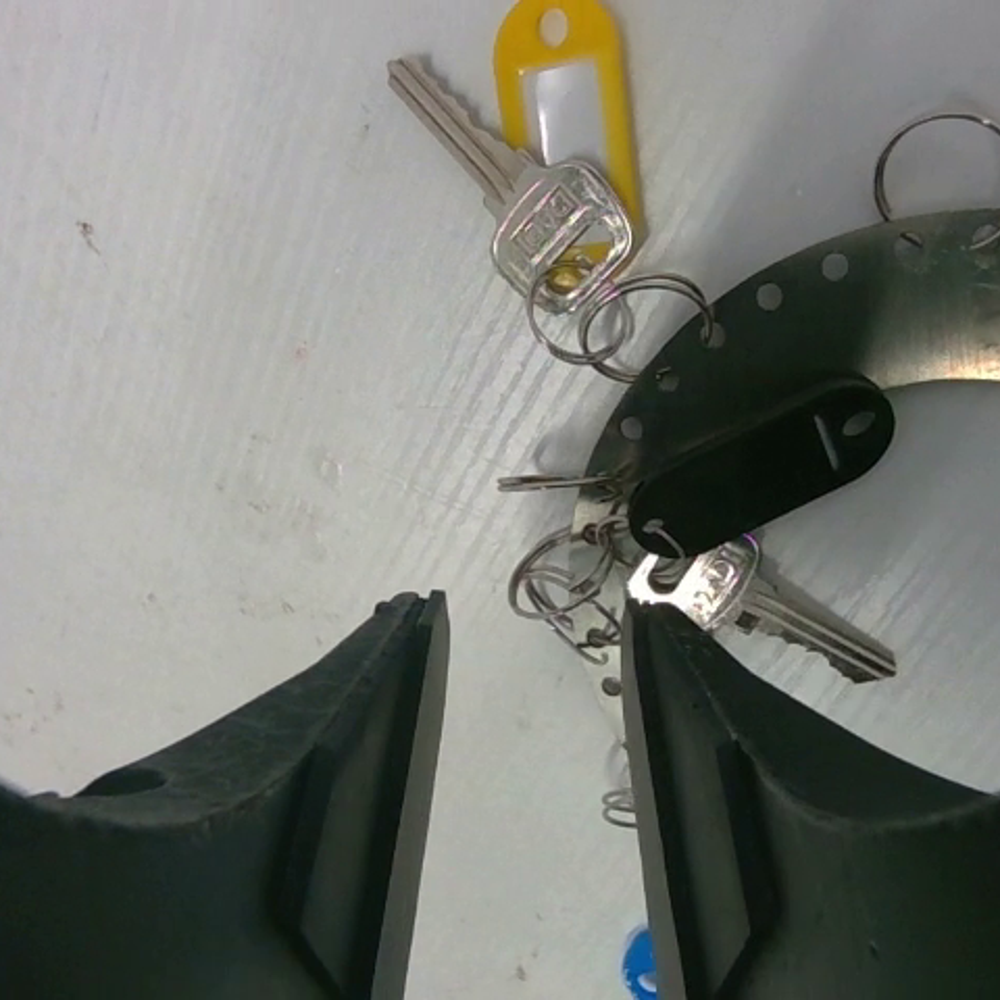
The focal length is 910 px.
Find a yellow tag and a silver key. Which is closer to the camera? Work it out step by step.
Yellow tag: at (559, 51), depth ≈ 15.1 cm
Silver key: at (723, 592), depth ≈ 17.4 cm
Comparison: 15.1 < 17.4
Closer: yellow tag
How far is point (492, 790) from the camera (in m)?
0.21
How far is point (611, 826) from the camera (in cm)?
20.1
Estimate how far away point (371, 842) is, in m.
0.09
